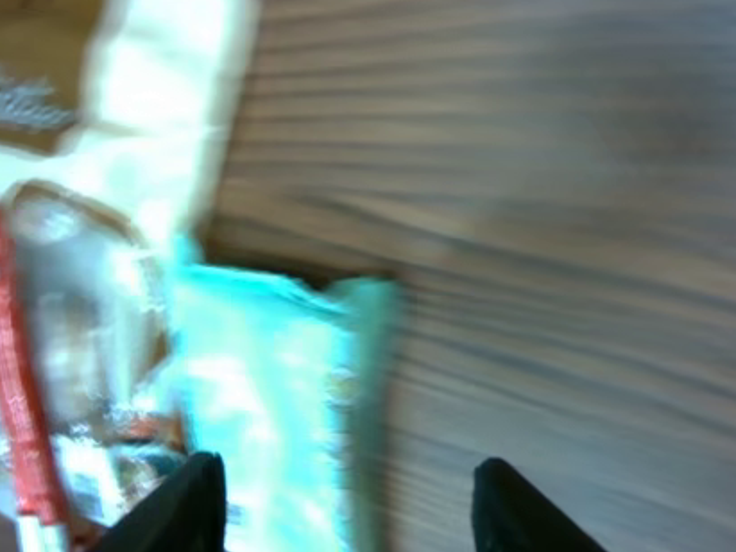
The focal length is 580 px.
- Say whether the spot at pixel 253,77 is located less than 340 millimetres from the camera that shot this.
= yes
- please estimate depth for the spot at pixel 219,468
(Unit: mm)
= 90
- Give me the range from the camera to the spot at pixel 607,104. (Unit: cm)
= 14.2
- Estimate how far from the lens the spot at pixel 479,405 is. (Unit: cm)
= 17.6
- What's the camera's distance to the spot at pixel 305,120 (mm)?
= 174
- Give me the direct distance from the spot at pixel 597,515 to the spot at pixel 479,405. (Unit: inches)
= 1.8
